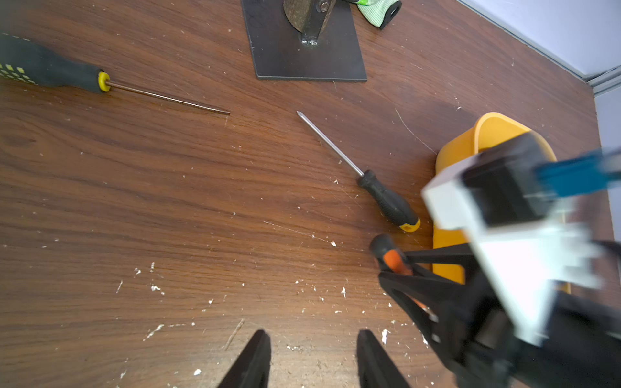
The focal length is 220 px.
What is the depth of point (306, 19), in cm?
24.2
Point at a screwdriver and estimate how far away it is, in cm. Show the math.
Position in the image: (397, 210)
Edge pixels: (298, 111), (416, 229)
Size in pixels = √((416 - 298)² + (229 - 111)²) = 167 px
Actual size ≈ 18.8 cm
Depth = focal length · actual size / size in pixels = 220 · 18.8 / 167 = 24.8 cm
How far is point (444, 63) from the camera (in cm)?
35.4
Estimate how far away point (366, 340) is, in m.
0.08
